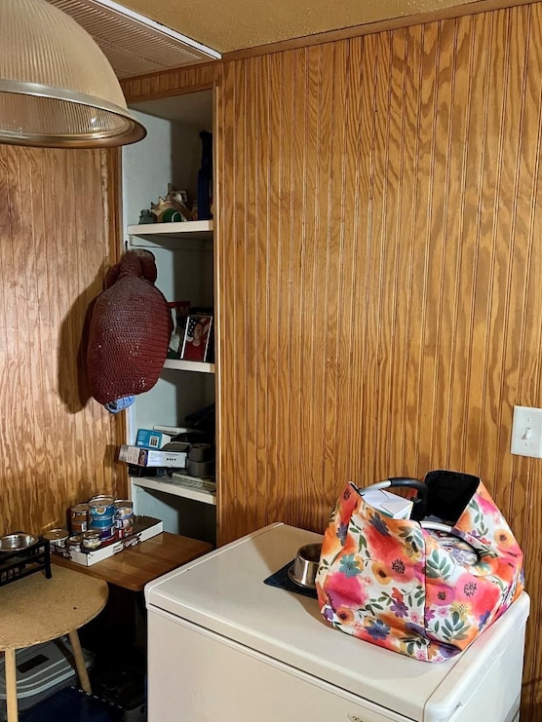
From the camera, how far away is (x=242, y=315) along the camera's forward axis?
1949 millimetres

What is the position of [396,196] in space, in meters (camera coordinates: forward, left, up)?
(1.66, -0.31, 0.41)

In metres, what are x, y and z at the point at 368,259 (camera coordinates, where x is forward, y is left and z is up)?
(1.71, -0.25, 0.26)

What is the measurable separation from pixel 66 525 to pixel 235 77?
58.0 inches

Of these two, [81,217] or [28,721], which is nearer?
[28,721]

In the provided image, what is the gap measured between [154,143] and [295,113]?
0.70 m

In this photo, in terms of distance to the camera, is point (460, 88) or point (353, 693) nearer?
point (353, 693)

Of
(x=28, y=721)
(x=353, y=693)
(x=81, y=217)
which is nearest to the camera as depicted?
(x=353, y=693)

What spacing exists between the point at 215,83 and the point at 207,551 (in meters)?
1.41

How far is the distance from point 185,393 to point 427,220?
1.21m

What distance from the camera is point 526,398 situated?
5.00 ft

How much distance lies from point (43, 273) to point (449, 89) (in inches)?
49.9

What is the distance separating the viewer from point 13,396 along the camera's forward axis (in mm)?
1983

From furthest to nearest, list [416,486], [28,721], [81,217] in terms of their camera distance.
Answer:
1. [81,217]
2. [28,721]
3. [416,486]

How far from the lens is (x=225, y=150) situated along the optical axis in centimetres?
192

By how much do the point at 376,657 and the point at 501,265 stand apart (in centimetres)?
89

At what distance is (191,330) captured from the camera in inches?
85.8

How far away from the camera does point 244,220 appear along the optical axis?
1.91 m

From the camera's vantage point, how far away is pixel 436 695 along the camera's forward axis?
3.62 ft

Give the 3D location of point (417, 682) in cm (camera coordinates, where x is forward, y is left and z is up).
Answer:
(114, -25, -56)

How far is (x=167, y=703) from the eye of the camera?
1458mm

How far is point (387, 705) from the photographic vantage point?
3.68ft

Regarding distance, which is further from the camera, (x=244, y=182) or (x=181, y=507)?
(x=181, y=507)
